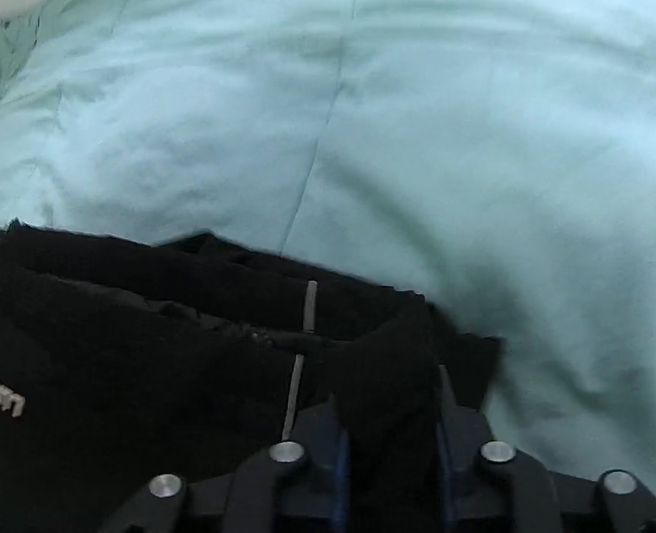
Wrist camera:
Query: Of the spot at pixel (x=126, y=2) and the spot at pixel (x=512, y=400), which lies nearer to the camera?
Result: The spot at pixel (x=512, y=400).
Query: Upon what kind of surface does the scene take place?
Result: The scene takes place on a pale blue-green fabric surface that resembles a bed covering.
Query: Need the closer of the spot at pixel (x=166, y=10) and the spot at pixel (x=449, y=297) to the camera.
Result: The spot at pixel (x=449, y=297).
Query: Compute the depth of the pale green bed @ (x=590, y=131) in camera coordinates. In centimetres, please. Round it.
Result: About 19cm.
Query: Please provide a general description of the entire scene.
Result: A dark, folded fabric item lies on a pale blue-green cloth surface with soft wrinkles and a visible seam. Two black gripper fingers with round silver fasteners extend into the view from the bottom edge. A small, light-coloured mark is visible on the dark fabric at the left edge.
Query: What is the depth value of the spot at pixel (x=344, y=42) in centimetres? Round it.
Result: About 27cm.
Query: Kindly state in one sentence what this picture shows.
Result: The picture shows a black fabric item, apparently a garment, lying on a pale blue-green cloth with the black fingers of a gripper positioned at its near side.
